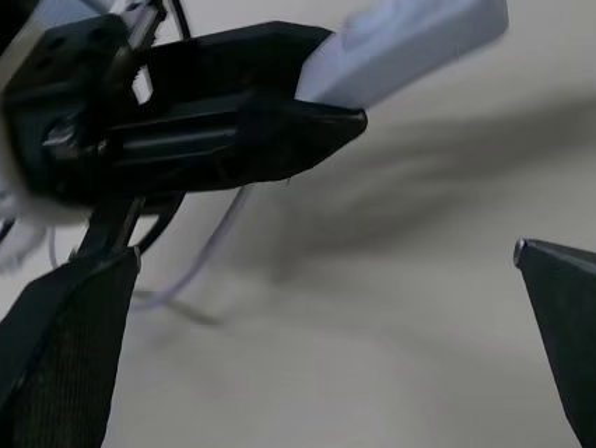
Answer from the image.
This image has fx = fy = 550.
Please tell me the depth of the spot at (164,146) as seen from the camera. approx. 142 mm
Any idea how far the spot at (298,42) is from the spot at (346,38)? approx. 22 mm
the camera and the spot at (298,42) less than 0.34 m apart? yes
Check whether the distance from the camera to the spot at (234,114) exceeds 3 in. yes
